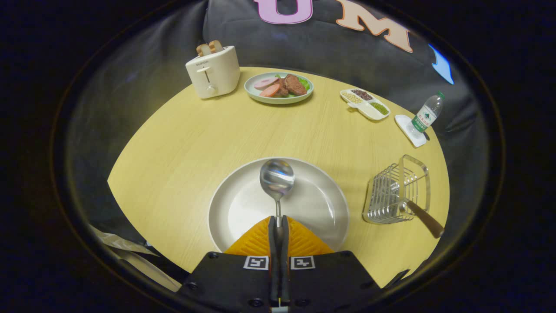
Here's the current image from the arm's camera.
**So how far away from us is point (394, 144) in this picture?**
About 0.288 metres from the camera.

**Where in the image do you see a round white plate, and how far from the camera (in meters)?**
(312, 204), 0.212 metres

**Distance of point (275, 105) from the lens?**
Depth: 0.351 metres.

